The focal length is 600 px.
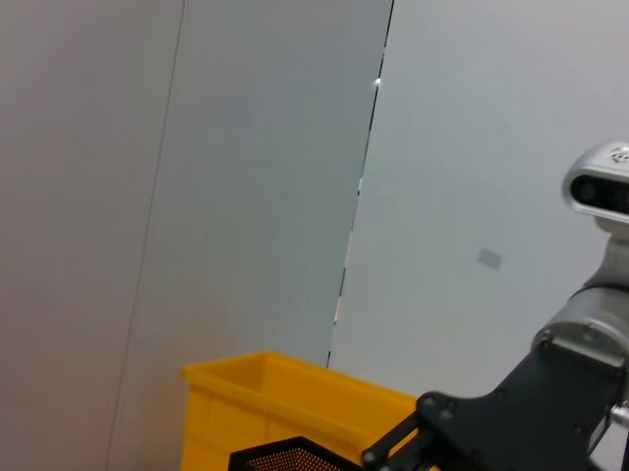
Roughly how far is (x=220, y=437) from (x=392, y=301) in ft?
1.318

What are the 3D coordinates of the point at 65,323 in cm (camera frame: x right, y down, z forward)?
(-18.9, 6.7, 47.2)

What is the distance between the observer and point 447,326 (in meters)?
0.828

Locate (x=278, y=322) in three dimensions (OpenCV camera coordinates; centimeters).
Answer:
(-3.6, 10.6, 74.3)

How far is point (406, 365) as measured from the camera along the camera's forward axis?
0.848 meters

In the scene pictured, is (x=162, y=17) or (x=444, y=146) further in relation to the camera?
(x=444, y=146)

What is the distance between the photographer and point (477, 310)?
81.5cm

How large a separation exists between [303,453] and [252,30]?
41.3 cm

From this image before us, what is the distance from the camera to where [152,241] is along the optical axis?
0.537 meters

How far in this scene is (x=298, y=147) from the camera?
2.357 feet

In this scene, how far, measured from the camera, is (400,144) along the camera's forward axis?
85.7 centimetres

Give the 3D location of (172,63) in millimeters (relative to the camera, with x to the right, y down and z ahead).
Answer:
(-118, -153, 526)

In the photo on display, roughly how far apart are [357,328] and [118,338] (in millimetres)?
427

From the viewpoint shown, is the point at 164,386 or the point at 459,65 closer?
the point at 164,386

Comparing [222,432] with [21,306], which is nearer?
[21,306]

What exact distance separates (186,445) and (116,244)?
0.618ft

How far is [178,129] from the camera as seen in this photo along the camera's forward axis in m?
0.544

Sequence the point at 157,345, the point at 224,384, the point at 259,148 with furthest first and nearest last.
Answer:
the point at 259,148 → the point at 157,345 → the point at 224,384

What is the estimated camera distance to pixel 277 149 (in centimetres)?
68.2

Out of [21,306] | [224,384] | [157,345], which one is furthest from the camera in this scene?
[157,345]

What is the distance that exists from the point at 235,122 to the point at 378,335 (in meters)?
0.402

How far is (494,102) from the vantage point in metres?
0.812

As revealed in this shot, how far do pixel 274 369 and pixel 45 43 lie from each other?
377mm
